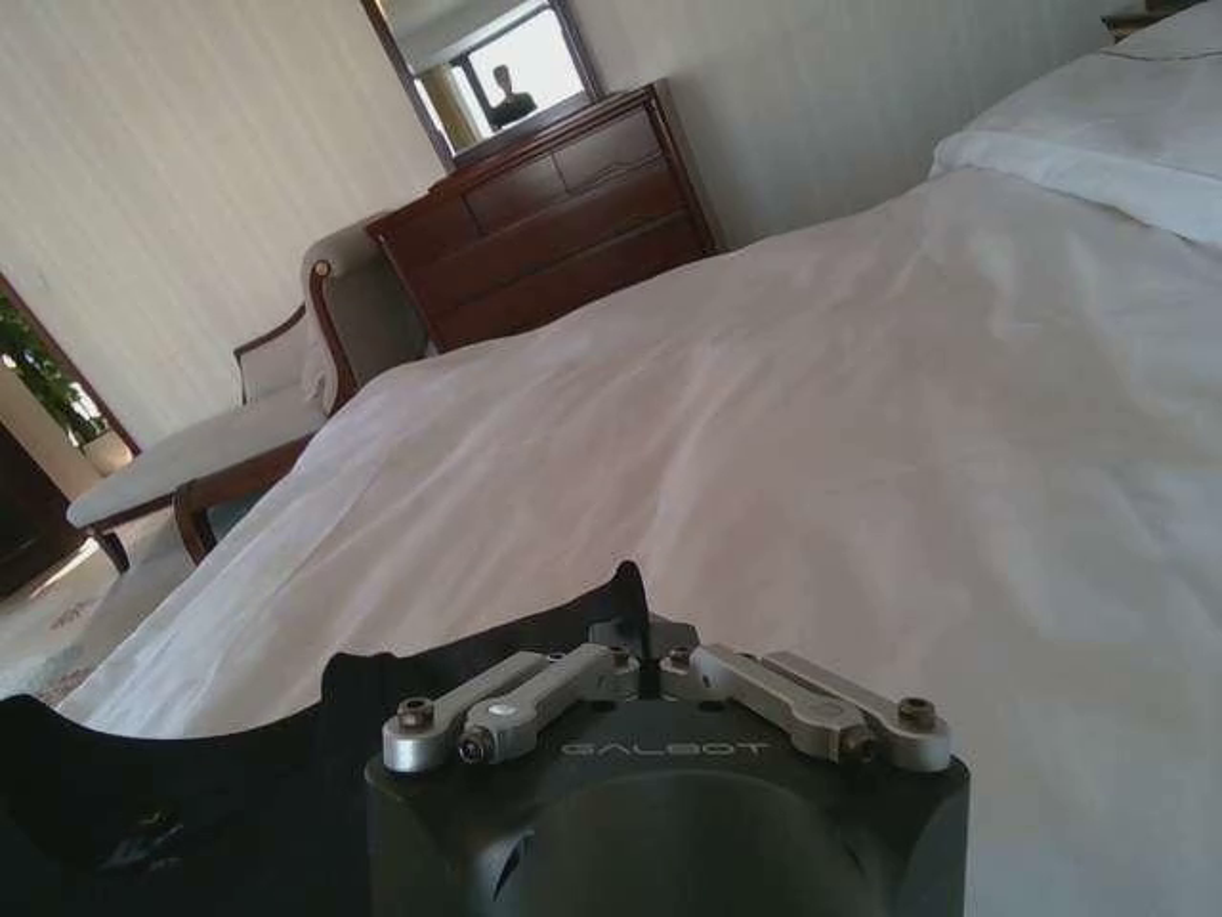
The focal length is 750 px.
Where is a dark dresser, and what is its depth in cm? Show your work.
Position in the image: (583, 211)
Opposite edges: (403, 284), (685, 164)
Span in the image = √((685 − 403)² + (284 − 164)²) = 306 px
Actual span ≈ 112.8 cm
Depth = focal length × actual span ÷ span in the image = 750 × 112.8 ÷ 306 = 276.5 cm
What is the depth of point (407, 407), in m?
1.07
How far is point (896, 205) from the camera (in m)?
1.06
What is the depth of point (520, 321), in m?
2.82
